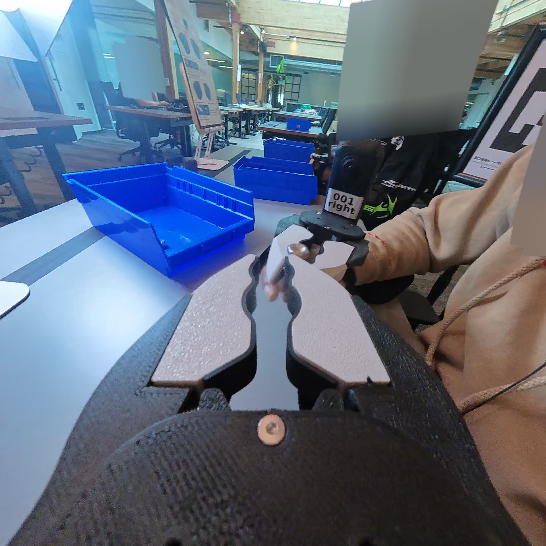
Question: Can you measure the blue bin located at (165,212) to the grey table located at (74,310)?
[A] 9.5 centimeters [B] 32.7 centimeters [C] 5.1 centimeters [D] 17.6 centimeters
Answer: [B] 32.7 centimeters

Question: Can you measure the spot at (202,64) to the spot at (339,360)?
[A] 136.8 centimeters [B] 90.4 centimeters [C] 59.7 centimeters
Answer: [A] 136.8 centimeters

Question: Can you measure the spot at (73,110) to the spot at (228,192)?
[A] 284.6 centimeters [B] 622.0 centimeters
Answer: [B] 622.0 centimeters

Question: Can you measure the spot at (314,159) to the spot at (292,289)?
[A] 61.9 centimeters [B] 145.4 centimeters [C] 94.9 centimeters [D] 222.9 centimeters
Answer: [C] 94.9 centimeters

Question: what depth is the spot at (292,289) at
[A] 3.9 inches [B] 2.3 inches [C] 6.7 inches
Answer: [A] 3.9 inches

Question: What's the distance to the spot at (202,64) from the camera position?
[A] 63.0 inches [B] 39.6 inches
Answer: [B] 39.6 inches

